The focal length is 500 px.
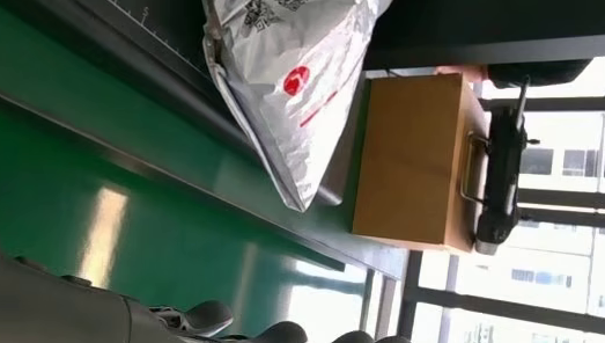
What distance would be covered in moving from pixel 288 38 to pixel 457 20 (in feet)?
0.82

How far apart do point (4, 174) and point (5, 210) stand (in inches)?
0.85

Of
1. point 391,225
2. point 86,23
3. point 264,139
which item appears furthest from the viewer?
point 391,225

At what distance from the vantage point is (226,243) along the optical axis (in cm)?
47.5

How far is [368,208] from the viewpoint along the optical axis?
635 millimetres

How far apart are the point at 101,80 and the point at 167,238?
154mm

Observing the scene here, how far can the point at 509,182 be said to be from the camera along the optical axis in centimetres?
62.8

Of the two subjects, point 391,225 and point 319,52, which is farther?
point 391,225

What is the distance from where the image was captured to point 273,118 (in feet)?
1.08

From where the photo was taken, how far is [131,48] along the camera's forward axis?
0.28m

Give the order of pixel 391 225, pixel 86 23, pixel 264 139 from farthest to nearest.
pixel 391 225 → pixel 264 139 → pixel 86 23

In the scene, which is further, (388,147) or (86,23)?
(388,147)

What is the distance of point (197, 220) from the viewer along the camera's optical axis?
435 millimetres

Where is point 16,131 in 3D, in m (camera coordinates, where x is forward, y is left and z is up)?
(0.292, 0.170, 0.024)

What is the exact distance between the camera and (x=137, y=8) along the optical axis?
0.28 meters

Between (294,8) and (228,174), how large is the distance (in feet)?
0.49

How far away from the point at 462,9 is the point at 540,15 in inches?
2.77

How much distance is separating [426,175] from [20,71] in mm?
468

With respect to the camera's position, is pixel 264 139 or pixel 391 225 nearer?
pixel 264 139

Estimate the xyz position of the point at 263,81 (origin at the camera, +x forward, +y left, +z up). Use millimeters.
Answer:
(306, 24, 54)

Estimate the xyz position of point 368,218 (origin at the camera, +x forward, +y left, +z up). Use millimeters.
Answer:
(633, -83, -60)

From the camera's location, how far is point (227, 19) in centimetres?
29.5

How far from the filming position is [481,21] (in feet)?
1.57
